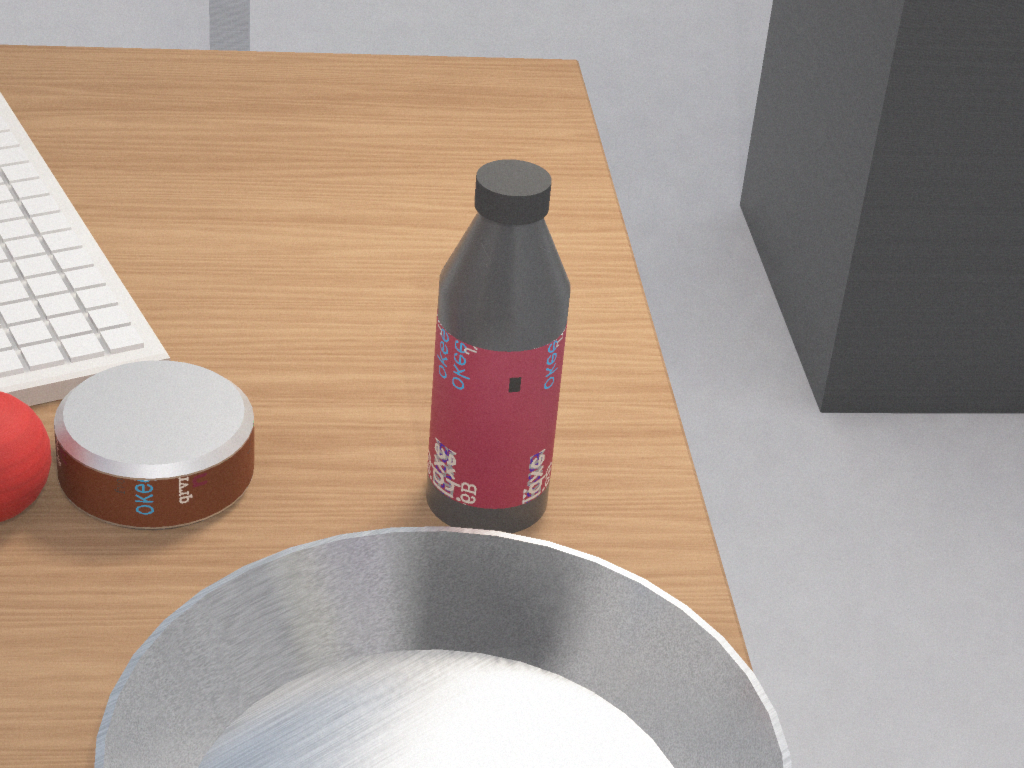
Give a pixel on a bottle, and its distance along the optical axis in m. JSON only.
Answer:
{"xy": [498, 357], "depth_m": 0.775}

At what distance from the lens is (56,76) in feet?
3.789

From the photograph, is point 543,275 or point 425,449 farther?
point 425,449

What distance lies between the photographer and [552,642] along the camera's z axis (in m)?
0.755

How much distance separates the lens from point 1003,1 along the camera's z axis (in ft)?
5.808

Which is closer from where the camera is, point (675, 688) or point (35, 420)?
point (675, 688)

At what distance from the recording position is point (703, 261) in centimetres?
227.1

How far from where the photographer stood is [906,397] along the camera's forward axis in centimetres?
202.5

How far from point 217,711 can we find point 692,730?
177mm

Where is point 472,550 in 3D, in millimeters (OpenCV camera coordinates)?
(-16, 66, 759)

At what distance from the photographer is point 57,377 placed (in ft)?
2.880

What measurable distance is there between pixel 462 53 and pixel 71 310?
6.004 feet

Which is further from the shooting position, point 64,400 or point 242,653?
point 64,400

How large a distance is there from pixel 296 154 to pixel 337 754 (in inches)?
18.67

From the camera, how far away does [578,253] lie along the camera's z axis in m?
1.030

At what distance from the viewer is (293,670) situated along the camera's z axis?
0.741 metres

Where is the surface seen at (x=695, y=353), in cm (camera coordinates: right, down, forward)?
(20.2, -3.4, 210.7)

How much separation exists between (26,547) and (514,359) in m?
0.219
